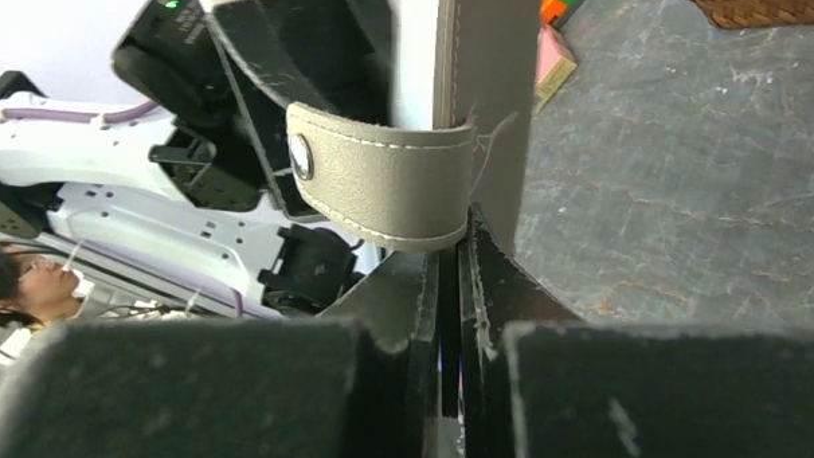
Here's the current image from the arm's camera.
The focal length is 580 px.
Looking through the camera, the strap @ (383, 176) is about 4.0 in away.
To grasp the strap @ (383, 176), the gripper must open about 0.8 in.
